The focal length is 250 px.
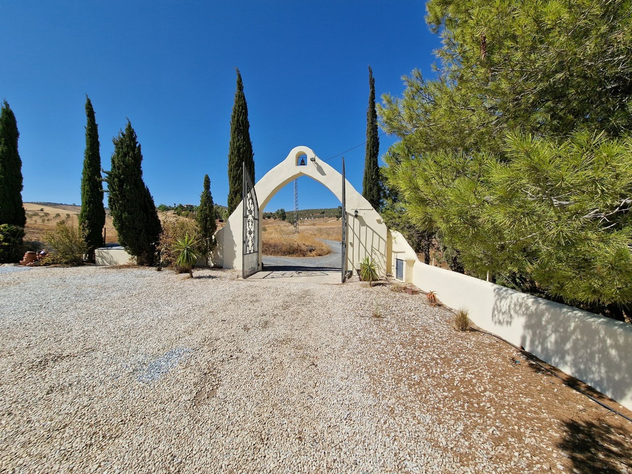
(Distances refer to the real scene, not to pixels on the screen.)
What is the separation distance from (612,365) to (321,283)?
23.4 ft

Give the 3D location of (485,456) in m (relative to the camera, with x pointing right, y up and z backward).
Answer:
(1.50, -1.95, -2.18)

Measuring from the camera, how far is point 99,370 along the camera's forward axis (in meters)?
3.36

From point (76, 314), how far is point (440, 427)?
23.4ft

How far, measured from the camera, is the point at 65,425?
239 cm

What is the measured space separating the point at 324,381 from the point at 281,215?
55.3 m

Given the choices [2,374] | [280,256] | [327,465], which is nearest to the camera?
[327,465]

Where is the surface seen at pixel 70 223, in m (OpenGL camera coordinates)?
(-14.81, 0.84, -14.79)

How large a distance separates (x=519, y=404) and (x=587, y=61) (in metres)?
3.83

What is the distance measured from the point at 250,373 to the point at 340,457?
5.52 feet

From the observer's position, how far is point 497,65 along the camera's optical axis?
307 cm

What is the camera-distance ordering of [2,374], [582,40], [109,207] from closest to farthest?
[582,40] → [2,374] → [109,207]

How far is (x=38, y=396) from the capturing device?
279 centimetres

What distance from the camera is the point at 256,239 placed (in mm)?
11352

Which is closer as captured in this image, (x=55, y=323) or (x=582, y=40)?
(x=582, y=40)

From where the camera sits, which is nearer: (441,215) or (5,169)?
(441,215)

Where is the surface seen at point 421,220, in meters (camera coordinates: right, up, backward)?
(1.46, 0.23, -3.39)

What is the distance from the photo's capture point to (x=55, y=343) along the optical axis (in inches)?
161

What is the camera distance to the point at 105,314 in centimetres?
548

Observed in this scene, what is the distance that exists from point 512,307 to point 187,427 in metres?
5.26

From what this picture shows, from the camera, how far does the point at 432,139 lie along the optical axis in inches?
160

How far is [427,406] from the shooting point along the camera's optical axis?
2842 millimetres

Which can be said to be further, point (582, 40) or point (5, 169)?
point (5, 169)
